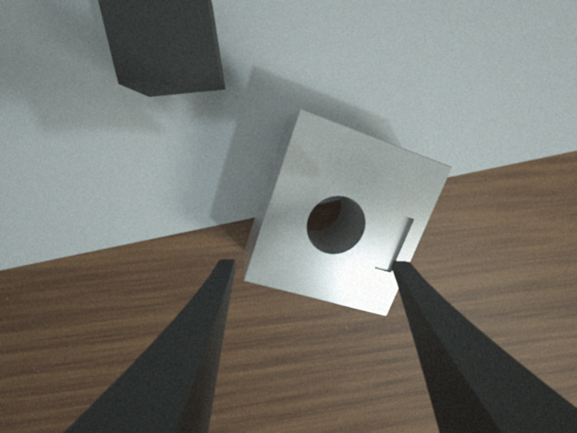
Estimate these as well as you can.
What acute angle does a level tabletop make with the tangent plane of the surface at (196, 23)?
roughly 0°
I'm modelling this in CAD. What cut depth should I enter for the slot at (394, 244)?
roughly 0.3cm
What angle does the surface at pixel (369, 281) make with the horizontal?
roughly 0°
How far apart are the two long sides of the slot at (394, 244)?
roughly 1.2cm
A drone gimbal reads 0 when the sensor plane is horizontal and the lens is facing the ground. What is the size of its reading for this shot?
roughly 16°
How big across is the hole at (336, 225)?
roughly 3.5cm
